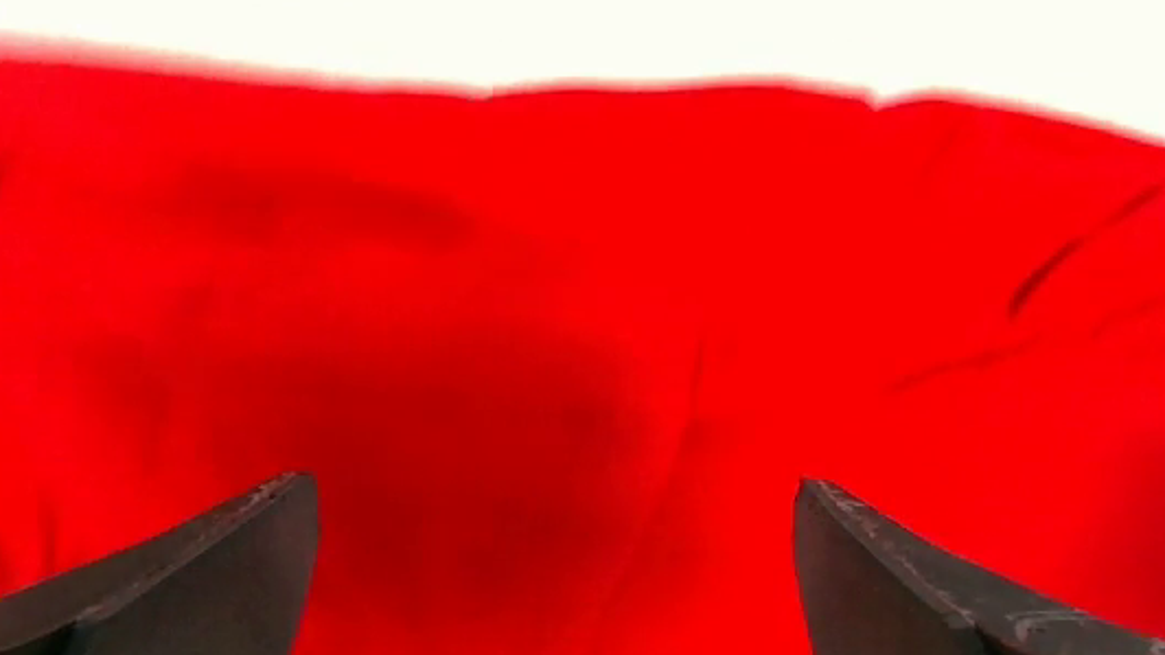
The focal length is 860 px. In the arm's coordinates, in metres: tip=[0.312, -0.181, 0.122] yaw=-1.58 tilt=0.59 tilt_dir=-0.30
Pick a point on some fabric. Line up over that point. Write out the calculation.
Fabric: at (561, 331)
Going straight down, the gripper lands at: (498, 349)
Error right in the image: about 0.018 m
Error up in the image: about 0.005 m
Image right, in the arm's axes = (cos(yaw), sin(yaw)) = (cos(-1.58), sin(-1.58)) = (-0.009, -1.000)
Image up, in the arm's axes = (-sin(yaw), cos(yaw)) = (1.000, -0.009)
Move = error right * image right + error up * image up = 0.018 * (-0.009, -1.000) + 0.005 * (1.000, -0.009) = (0.005, -0.018) m
Goal = tip + move = (0.312, -0.181) + (0.005, -0.018) = (0.317, -0.199) m
Length of the move = sqrt(0.005^2 + (-0.018)^2) = 0.019 m
Lined up already (within 0.02 m)? 0.019 < 0.02, so yes
